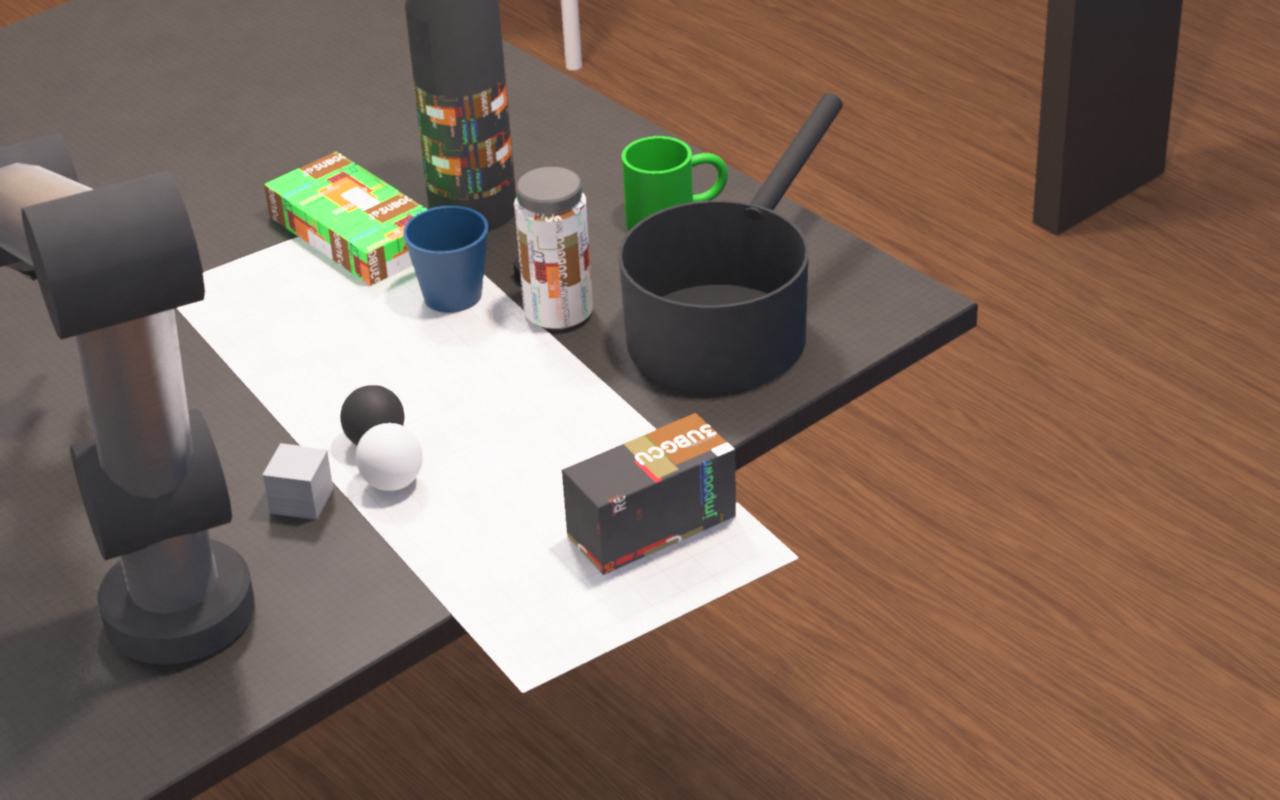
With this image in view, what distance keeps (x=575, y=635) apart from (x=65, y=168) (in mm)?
544

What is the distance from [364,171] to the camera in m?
2.338

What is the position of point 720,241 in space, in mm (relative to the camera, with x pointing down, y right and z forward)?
(-147, 75, 2189)

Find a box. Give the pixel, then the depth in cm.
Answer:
(649, 493), 188.4 cm

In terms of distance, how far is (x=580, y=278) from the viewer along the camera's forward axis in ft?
7.046

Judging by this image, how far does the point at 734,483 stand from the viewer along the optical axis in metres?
1.933

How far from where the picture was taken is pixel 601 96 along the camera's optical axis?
8.238 ft

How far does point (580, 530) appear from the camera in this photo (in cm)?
191.3

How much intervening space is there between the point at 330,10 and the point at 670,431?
969 mm

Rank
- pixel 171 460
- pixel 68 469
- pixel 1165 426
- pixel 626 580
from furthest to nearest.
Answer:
1. pixel 1165 426
2. pixel 68 469
3. pixel 626 580
4. pixel 171 460

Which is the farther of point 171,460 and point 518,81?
point 518,81

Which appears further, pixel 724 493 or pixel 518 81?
pixel 518 81

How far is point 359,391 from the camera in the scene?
2.023 meters

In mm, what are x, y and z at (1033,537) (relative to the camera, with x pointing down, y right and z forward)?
(179, 512, 3063)

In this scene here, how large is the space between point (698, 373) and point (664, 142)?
31.1 centimetres

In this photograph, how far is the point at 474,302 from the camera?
2.210 m

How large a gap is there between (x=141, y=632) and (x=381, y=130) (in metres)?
0.805

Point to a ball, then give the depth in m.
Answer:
[369,411], 2.010 m

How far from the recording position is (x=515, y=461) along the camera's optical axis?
2027 millimetres
